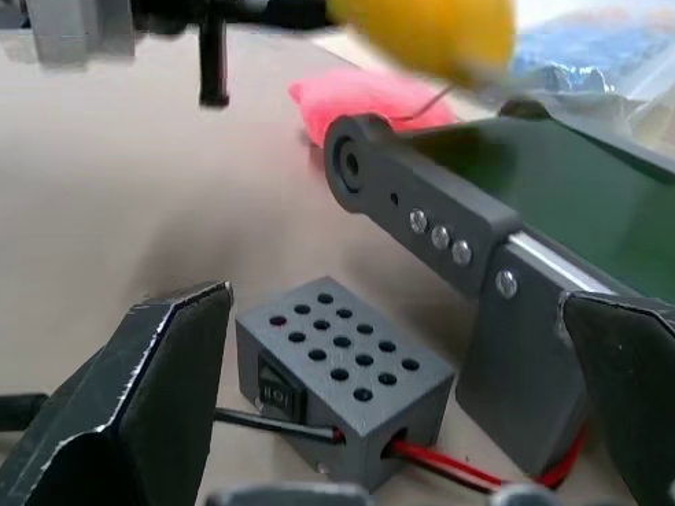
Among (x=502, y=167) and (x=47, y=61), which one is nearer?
(x=47, y=61)

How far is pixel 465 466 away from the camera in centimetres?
16.6

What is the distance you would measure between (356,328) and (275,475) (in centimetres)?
5.3

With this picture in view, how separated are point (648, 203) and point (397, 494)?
0.477 feet

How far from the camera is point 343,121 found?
22.4cm

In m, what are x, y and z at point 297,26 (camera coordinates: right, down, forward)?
(-0.016, -0.092, 0.225)

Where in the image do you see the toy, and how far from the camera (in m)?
(420, 8), 0.188 m

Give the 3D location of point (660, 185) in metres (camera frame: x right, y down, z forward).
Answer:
(0.137, -0.029, 0.223)

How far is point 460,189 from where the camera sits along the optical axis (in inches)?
7.17

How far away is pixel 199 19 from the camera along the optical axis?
0.209 metres

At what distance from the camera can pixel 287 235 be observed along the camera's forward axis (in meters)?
0.280

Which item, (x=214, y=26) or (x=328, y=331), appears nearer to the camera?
(x=328, y=331)

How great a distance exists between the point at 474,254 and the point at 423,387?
46mm

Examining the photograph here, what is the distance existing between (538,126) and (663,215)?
0.266ft

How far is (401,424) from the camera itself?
0.156m

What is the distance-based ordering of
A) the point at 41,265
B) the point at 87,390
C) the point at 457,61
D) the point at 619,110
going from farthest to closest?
1. the point at 619,110
2. the point at 41,265
3. the point at 457,61
4. the point at 87,390

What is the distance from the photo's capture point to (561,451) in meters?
0.171

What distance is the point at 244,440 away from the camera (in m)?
0.179
